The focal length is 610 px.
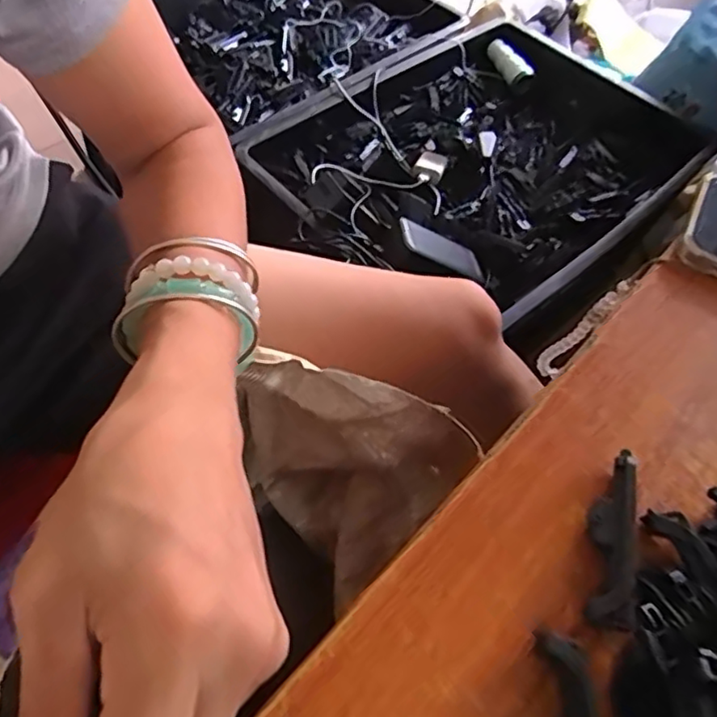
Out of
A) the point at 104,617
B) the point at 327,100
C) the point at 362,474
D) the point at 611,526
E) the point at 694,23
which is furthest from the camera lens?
the point at 694,23

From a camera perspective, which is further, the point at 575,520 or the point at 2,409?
the point at 2,409

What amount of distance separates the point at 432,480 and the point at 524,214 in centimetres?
58.0

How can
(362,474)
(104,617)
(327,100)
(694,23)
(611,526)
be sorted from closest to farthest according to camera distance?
(104,617)
(611,526)
(362,474)
(327,100)
(694,23)

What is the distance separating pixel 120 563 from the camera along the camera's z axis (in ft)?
0.476

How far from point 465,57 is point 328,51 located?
0.229 m

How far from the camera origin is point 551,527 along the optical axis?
0.932 feet

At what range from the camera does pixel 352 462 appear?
0.372 metres

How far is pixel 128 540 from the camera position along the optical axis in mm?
147

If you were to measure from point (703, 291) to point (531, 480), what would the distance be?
0.554ft

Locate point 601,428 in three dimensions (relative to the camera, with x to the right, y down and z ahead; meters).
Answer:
(0.112, 0.030, 0.311)

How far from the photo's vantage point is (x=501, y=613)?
0.863ft

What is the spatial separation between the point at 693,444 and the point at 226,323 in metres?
0.226

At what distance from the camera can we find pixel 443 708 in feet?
0.802

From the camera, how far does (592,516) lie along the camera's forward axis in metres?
0.283

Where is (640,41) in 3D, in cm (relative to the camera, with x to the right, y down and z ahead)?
(57.0, -65.0, 124.3)

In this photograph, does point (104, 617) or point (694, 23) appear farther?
point (694, 23)

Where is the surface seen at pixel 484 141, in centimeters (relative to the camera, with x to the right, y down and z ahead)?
(18.1, -31.9, 88.3)

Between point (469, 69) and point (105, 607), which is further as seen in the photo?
point (469, 69)

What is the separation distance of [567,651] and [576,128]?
3.088ft

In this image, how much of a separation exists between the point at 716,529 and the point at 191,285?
23.7 cm

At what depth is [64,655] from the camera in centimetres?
14.9

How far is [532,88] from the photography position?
40.17 inches
